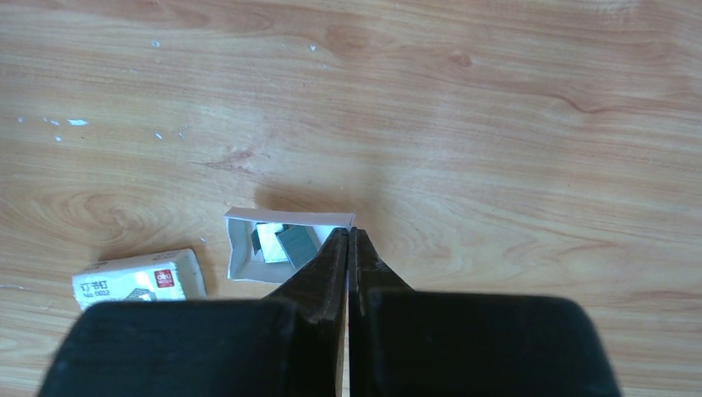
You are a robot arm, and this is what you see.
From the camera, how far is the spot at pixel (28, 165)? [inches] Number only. 6.7
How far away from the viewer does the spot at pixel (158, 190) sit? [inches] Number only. 6.8
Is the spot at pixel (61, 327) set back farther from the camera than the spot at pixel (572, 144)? Yes
